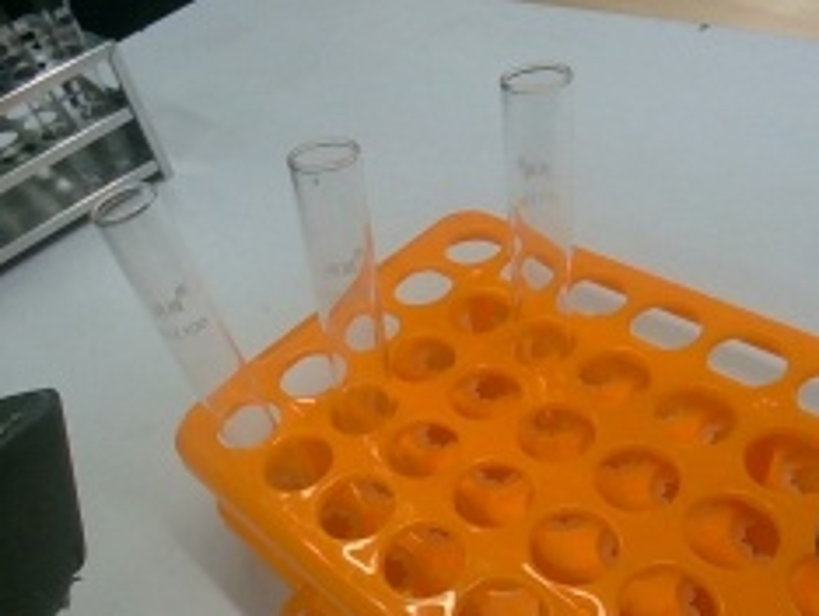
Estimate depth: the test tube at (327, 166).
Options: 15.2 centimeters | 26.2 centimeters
15.2 centimeters
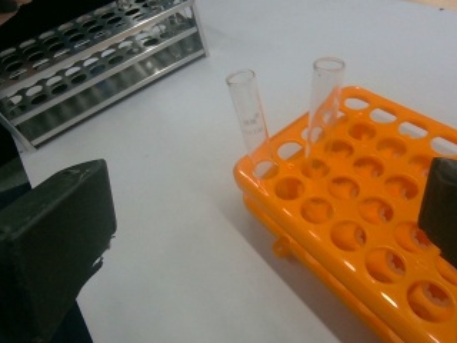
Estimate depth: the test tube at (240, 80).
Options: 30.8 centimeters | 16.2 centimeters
16.2 centimeters
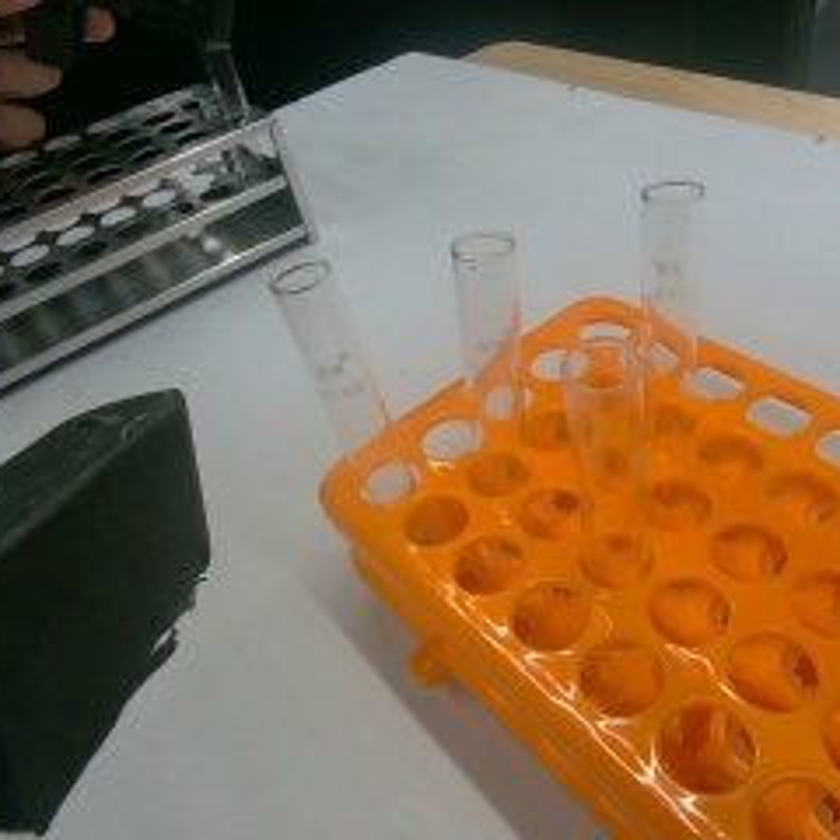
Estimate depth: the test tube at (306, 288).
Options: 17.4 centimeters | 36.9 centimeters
17.4 centimeters
